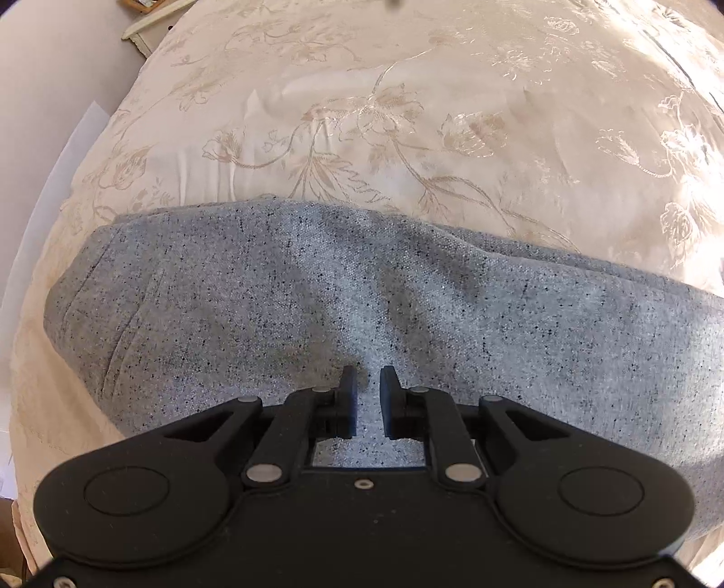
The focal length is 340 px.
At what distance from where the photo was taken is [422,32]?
0.925 feet

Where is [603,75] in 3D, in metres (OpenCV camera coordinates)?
(0.256, -0.235, 0.234)

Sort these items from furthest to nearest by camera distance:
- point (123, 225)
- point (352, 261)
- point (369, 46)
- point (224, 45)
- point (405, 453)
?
point (224, 45) > point (369, 46) > point (123, 225) > point (352, 261) > point (405, 453)

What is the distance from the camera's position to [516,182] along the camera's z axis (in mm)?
206

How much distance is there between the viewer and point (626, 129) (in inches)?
8.21

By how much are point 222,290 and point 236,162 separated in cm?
11.5

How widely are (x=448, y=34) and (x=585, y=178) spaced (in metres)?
0.224

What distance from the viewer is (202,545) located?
38mm

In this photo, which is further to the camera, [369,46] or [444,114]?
[369,46]

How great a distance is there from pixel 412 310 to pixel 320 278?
0.057 m

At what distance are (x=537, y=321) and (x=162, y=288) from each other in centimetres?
23.7

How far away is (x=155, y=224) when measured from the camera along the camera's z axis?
0.228m

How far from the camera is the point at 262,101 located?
0.264 m

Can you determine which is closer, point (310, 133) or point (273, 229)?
point (273, 229)

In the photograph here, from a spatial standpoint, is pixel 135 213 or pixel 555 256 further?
pixel 135 213

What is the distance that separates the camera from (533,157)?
21.0 cm

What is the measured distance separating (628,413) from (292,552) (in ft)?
0.689

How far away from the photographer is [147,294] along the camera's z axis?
196mm

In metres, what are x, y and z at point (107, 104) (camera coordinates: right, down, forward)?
(-0.999, -0.734, 0.846)

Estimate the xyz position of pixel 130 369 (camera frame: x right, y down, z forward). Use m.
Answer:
(-0.146, 0.047, 0.168)

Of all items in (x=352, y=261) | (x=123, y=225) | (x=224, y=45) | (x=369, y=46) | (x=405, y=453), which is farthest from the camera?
(x=224, y=45)

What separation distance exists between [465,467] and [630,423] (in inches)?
6.92

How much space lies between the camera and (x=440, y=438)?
0.073m
